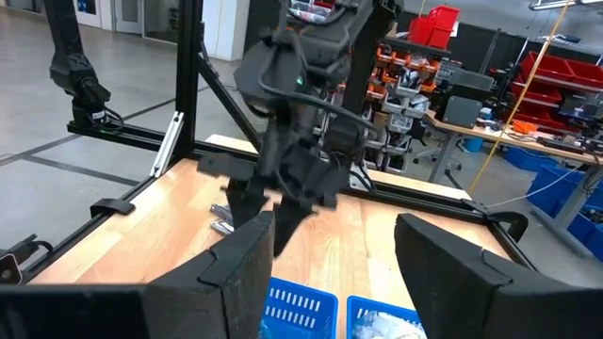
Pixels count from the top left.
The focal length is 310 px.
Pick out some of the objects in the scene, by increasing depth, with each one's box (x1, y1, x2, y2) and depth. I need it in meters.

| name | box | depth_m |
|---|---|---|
| blue plastic bin | [347, 296, 422, 339] | 0.345 |
| blue plastic basket | [263, 278, 338, 339] | 0.359 |
| wooden workbench | [31, 159, 508, 337] | 0.516 |
| red plastic bin | [429, 6, 460, 30] | 1.866 |
| red plastic bin | [429, 26, 453, 49] | 1.923 |
| red plastic bin | [408, 17, 434, 45] | 1.966 |
| wooden workbench | [424, 110, 596, 164] | 2.094 |
| blue plastic bin | [568, 214, 595, 245] | 2.431 |
| blue plastic bin | [528, 166, 603, 216] | 2.790 |
| red plastic bin | [521, 52, 575, 81] | 3.556 |
| red plastic bin | [511, 74, 562, 104] | 3.620 |
| red plastic bin | [513, 103, 579, 132] | 3.624 |
| blue plastic bin | [504, 147, 557, 171] | 3.654 |

